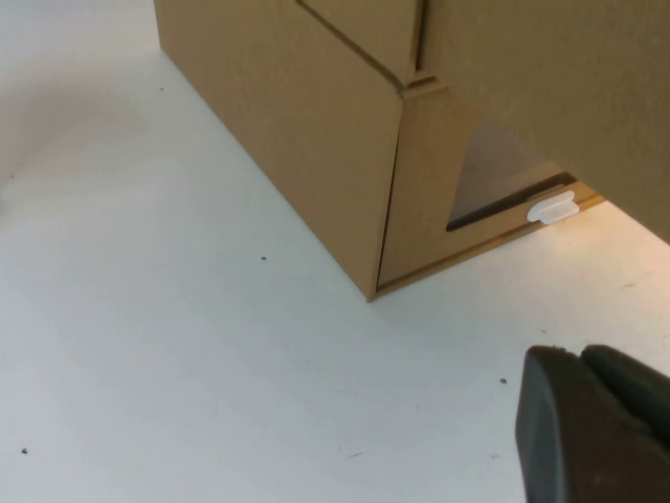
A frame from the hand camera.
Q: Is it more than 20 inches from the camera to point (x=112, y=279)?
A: No.
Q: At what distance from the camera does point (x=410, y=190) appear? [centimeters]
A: Around 33.1 centimeters.
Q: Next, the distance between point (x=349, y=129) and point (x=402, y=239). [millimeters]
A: About 71 millimeters.
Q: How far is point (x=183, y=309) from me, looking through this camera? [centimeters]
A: It's roughly 38.0 centimeters from the lens.
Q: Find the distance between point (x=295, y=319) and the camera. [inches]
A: It's 14.8 inches away.
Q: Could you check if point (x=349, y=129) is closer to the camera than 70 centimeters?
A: Yes.
